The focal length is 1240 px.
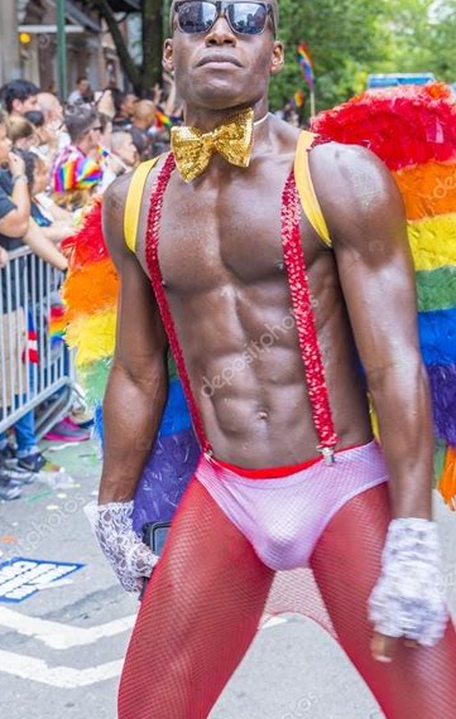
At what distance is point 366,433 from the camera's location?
259 cm

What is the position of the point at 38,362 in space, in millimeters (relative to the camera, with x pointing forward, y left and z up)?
(7701, 1183, -20)

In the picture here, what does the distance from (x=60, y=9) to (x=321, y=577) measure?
45.4 ft

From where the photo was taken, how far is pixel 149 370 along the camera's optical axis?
2.84m

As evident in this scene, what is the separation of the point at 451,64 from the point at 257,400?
67956 millimetres

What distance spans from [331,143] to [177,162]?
0.33m

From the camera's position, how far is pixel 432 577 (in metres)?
2.28

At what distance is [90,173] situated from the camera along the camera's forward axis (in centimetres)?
876

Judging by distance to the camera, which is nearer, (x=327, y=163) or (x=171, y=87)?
(x=327, y=163)

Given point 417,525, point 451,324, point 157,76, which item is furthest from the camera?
point 157,76

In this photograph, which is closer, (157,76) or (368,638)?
(368,638)

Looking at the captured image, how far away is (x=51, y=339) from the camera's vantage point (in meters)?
7.91

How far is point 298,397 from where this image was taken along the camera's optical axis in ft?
8.29

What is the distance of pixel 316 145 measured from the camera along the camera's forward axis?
2.49 meters

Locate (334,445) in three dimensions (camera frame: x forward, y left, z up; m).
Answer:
(2.53, -0.22, -0.18)

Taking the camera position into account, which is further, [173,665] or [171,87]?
[171,87]

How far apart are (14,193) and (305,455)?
5.10 m

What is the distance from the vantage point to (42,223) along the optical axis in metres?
7.99

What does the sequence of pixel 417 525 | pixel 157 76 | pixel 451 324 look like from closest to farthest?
pixel 417 525, pixel 451 324, pixel 157 76

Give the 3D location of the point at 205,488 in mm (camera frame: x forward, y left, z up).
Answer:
(2692, 50, -283)

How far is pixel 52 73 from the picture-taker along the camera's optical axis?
90.4 feet

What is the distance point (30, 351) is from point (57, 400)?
109cm

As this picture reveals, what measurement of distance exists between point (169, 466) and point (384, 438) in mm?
699
